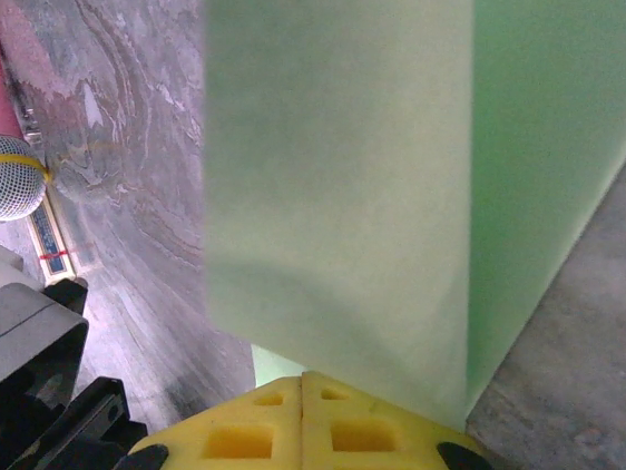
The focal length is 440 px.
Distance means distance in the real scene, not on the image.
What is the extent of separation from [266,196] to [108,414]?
13.1cm

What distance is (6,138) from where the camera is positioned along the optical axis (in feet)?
0.893

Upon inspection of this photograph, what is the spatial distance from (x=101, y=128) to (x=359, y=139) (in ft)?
0.454

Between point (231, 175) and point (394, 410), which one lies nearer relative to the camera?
point (394, 410)

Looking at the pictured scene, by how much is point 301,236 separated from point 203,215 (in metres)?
0.042

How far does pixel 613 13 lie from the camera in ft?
0.134

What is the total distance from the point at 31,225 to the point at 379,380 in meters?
0.311

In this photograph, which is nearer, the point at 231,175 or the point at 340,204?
the point at 340,204

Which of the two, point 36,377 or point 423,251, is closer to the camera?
point 423,251

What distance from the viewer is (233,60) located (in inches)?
3.52

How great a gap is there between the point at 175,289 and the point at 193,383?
3.9 centimetres

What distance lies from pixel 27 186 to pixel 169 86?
21.7 centimetres

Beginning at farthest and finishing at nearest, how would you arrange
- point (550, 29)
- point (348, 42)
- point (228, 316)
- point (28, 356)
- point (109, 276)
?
point (109, 276) > point (228, 316) > point (28, 356) > point (348, 42) > point (550, 29)

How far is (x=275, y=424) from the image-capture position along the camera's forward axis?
6.9 cm

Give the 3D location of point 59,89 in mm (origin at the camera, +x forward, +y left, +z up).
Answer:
(209, 125, 72)

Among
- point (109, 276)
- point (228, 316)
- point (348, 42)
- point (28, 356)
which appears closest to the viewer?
point (348, 42)

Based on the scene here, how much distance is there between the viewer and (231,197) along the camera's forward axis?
0.105m

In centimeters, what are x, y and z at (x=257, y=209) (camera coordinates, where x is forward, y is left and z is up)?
(9.8, 1.2, 0.6)

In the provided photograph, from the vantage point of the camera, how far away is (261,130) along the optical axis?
89 mm

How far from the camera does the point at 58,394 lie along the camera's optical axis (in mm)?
132

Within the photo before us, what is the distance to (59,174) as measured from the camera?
26.0cm

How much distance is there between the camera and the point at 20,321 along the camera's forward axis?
0.104 meters

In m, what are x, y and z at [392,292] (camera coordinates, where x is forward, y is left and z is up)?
(0.072, -0.013, -0.009)
